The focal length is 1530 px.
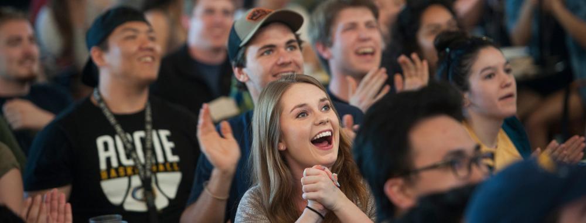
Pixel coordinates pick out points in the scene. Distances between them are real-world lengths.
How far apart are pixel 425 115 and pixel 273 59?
331cm

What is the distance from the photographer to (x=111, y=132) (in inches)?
309

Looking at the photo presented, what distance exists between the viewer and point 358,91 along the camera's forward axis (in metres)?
7.78

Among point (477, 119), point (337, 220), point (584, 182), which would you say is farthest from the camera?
point (477, 119)

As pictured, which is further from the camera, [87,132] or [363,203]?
[87,132]

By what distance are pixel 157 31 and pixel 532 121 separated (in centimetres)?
297

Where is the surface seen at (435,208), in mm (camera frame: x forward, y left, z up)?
(3734, -346, -235)

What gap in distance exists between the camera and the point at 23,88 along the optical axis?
388 inches

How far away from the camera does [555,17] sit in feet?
33.7

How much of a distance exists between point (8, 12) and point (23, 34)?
24 cm

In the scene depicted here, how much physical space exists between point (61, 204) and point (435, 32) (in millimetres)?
3370

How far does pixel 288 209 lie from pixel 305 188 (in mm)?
591

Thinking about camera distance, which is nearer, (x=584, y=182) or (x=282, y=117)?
(x=584, y=182)

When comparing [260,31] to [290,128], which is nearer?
[290,128]

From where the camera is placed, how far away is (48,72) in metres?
12.3

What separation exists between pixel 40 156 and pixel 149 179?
561 millimetres

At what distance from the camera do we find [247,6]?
1437cm

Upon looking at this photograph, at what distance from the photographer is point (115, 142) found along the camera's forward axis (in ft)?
25.6

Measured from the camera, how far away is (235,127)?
7.22 metres

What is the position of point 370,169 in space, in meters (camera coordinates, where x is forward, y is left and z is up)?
(4.08, -0.20, -0.16)

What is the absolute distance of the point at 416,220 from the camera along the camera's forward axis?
3.75m

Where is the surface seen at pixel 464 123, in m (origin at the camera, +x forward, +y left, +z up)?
(6.27, -0.70, -0.05)

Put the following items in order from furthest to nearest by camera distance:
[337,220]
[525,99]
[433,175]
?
1. [525,99]
2. [337,220]
3. [433,175]
